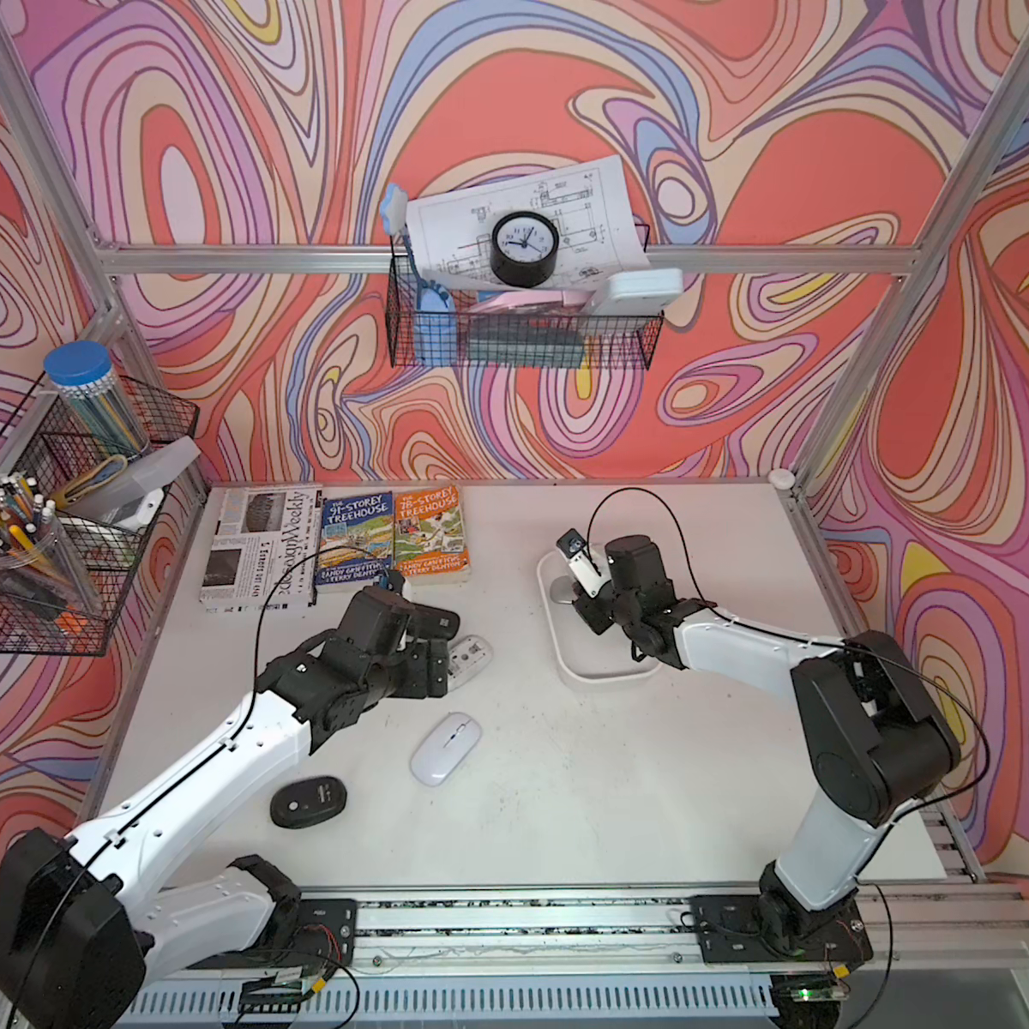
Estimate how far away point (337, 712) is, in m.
0.555
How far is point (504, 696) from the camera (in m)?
0.943
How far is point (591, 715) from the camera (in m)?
0.930
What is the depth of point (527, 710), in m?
0.932
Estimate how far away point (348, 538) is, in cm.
111.1
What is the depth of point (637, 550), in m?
0.744
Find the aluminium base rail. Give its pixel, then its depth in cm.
(424, 956), 73.7 cm
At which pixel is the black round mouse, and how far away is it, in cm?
(307, 802), 82.2 cm
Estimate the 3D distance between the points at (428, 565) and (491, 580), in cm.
11.3
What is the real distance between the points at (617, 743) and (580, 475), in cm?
54.9
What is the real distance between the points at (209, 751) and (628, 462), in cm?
96.9
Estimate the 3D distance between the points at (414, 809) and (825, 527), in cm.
92.2
